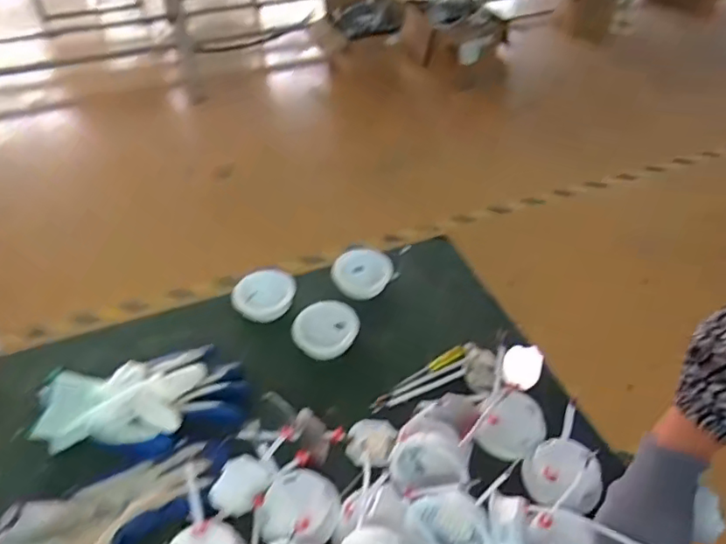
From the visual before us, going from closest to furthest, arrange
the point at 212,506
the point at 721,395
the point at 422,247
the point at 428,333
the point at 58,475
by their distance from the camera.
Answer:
the point at 721,395 < the point at 212,506 < the point at 58,475 < the point at 428,333 < the point at 422,247

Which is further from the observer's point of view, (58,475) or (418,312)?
(418,312)

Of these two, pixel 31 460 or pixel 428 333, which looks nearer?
pixel 31 460

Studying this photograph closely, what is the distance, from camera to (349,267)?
75.4 cm

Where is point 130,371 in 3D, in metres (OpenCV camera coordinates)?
(-0.249, 0.106, 0.612)

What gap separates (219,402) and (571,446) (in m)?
0.35

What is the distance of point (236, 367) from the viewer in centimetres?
63.5

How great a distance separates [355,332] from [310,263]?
1.24 meters

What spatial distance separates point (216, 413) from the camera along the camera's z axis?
0.58 metres

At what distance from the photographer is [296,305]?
0.73 m

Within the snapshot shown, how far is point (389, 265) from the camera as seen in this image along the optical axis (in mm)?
752

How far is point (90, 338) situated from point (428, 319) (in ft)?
1.34

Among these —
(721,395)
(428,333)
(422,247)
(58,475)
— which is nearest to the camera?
(721,395)

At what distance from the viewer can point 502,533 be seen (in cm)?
45.3

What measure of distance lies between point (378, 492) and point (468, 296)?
324mm

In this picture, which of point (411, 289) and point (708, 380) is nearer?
point (708, 380)

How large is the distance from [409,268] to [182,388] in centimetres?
32.4

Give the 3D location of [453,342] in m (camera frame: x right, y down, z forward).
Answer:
(0.114, 0.089, 0.718)

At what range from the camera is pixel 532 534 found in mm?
488

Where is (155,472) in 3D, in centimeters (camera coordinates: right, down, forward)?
(-19.9, 19.2, 54.6)

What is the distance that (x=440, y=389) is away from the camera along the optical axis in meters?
0.63

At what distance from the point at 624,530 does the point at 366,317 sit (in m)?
0.36

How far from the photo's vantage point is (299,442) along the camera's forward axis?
0.58m
